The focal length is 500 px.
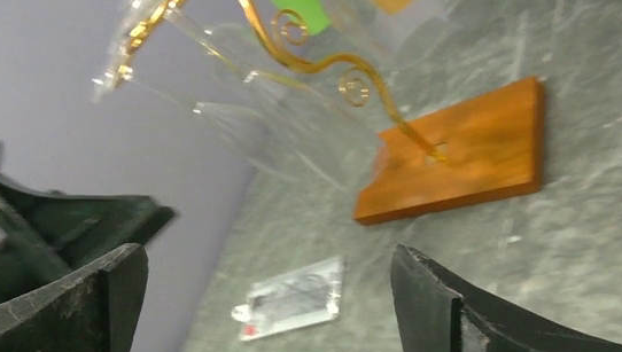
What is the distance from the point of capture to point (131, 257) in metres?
0.139

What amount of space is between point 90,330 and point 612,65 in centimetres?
48.7

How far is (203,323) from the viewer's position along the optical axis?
75.8 centimetres

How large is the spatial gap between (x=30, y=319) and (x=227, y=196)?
2.578 feet

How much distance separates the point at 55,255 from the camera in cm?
34.3

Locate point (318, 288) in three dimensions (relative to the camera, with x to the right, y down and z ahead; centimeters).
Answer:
(0.8, 13.6, 59.5)

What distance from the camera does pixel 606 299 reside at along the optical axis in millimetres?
359

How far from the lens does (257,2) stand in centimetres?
94.8

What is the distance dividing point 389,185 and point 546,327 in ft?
1.578

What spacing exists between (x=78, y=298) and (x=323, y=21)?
1.470 ft

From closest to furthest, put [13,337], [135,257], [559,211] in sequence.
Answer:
1. [13,337]
2. [135,257]
3. [559,211]

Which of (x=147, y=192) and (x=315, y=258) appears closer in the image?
(x=315, y=258)

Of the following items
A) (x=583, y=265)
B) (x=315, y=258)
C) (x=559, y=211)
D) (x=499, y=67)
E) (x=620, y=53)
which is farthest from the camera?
(x=315, y=258)

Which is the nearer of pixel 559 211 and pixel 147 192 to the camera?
pixel 559 211

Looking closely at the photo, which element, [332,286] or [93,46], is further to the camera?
[93,46]

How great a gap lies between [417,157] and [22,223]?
389 millimetres

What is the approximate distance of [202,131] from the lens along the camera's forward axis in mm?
847

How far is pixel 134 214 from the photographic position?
36.4cm

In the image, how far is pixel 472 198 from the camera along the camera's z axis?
0.479 m

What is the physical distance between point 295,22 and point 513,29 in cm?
28.2

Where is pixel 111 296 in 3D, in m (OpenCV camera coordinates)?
(-0.051, 0.031, 0.123)

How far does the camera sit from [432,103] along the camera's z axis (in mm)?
614

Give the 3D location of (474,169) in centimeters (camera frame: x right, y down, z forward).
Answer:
(15.6, -0.6, 48.5)
